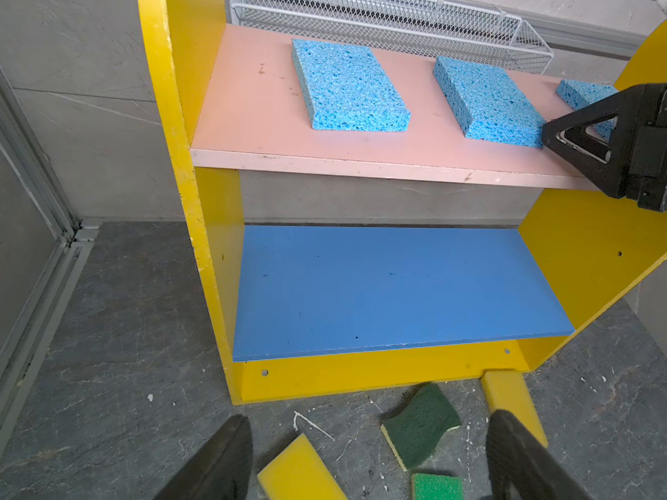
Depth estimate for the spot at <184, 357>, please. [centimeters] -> It's 55.8 centimeters away.
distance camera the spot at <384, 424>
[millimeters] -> The depth is 498 millimeters.
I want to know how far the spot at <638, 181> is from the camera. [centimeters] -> 19.4 centimeters from the camera.
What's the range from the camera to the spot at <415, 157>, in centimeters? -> Close to 24.5 centimeters.
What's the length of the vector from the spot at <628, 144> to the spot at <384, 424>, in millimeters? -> Close to 440 millimeters.
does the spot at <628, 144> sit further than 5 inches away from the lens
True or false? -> true
